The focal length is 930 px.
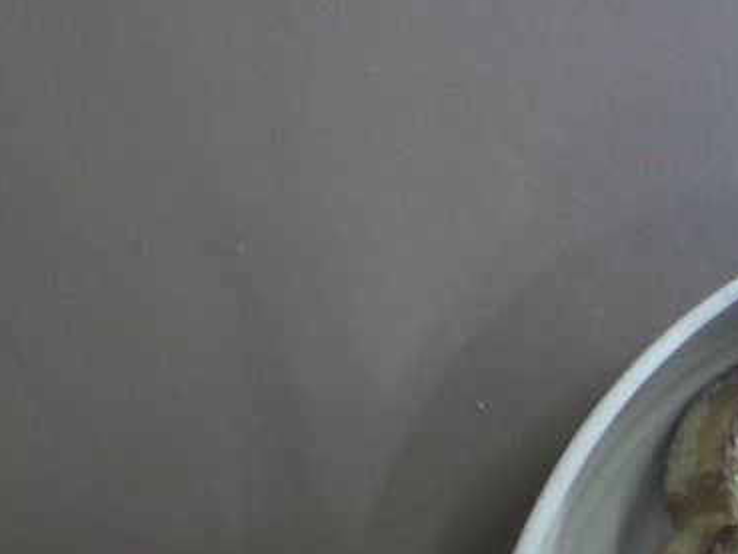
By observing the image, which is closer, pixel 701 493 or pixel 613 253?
pixel 701 493

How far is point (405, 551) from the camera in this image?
0.560 ft

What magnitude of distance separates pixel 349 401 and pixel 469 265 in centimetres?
3.5

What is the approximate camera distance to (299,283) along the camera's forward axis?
0.563ft

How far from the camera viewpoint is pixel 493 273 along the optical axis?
0.18m

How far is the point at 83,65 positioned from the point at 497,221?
81mm

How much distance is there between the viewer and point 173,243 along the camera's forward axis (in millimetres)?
167

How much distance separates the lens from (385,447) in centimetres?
17.2

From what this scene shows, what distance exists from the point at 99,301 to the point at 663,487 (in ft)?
0.35

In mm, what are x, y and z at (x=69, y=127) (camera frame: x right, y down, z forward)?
(-52, -26, 166)

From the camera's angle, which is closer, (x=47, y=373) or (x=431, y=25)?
(x=47, y=373)

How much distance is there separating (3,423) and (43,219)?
0.04m

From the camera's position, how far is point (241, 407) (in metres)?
0.17

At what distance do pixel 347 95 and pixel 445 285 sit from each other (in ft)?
0.13

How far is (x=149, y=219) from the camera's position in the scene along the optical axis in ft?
0.55

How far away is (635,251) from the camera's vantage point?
7.38 inches

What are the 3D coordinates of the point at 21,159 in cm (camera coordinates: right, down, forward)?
(-5.9, -2.0, 16.3)

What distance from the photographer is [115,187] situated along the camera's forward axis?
16.6 cm

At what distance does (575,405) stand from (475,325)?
2.6cm

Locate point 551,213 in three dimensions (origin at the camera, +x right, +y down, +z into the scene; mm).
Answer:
(36, -13, 184)
